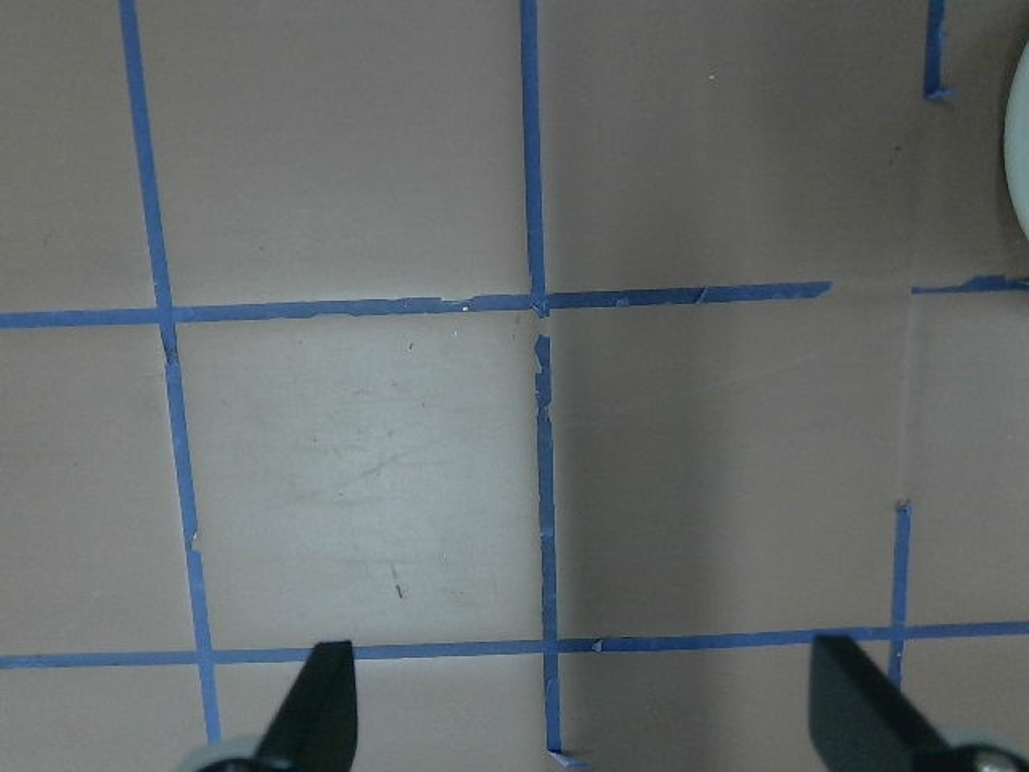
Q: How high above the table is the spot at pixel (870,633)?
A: 0.0 centimeters
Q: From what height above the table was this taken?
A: 47.6 centimeters
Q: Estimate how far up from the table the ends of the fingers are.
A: 32.9 centimeters
